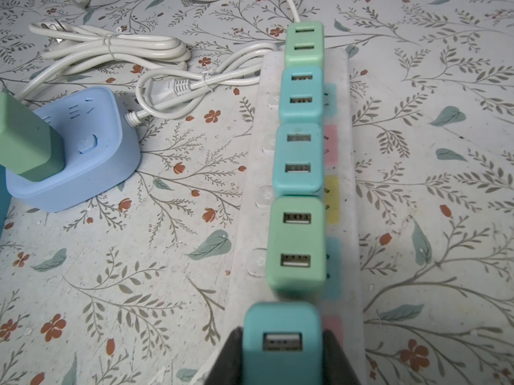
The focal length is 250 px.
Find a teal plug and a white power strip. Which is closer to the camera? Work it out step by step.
Teal plug: at (282, 366), depth ≈ 7.3 cm
White power strip: at (345, 230), depth ≈ 15.6 cm
Comparison: 7.3 < 15.6
Closer: teal plug
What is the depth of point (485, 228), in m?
0.18
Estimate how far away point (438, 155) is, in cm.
20.6
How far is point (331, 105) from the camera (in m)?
0.20
